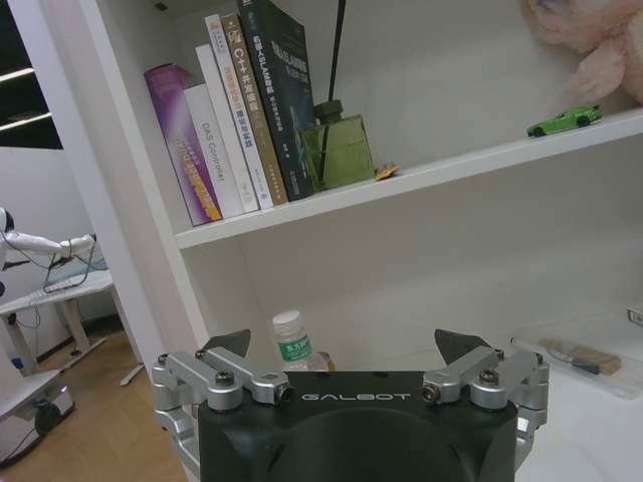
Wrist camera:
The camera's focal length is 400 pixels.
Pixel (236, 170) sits 504 mm from the camera.
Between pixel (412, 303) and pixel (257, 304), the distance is 282 mm.
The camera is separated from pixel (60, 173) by 4256 mm.
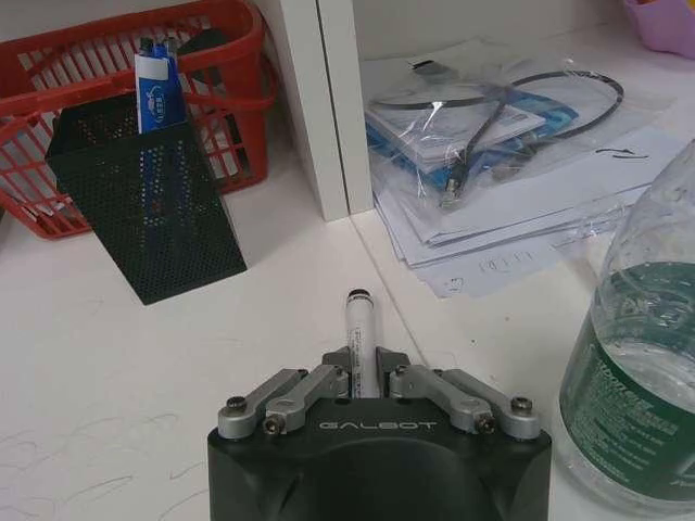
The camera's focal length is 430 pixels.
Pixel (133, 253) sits 254 mm from the camera.
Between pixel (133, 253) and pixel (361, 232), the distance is 148 mm.
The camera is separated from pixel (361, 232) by 304 mm.
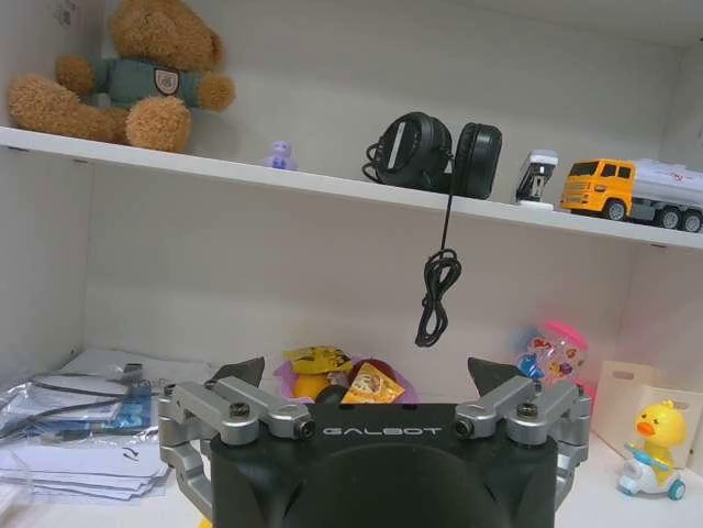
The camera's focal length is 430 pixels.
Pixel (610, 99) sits 748 mm from the camera.
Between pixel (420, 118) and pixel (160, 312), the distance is 517 mm.
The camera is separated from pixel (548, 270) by 775 mm.
